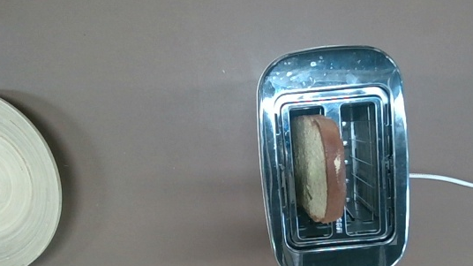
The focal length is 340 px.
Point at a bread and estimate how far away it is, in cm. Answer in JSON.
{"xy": [319, 167], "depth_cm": 32.1}
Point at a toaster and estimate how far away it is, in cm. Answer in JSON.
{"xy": [350, 85], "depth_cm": 34.0}
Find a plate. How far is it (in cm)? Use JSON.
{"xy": [25, 178], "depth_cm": 52.8}
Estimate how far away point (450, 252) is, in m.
0.56
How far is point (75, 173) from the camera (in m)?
0.54
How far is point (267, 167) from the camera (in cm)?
36.0
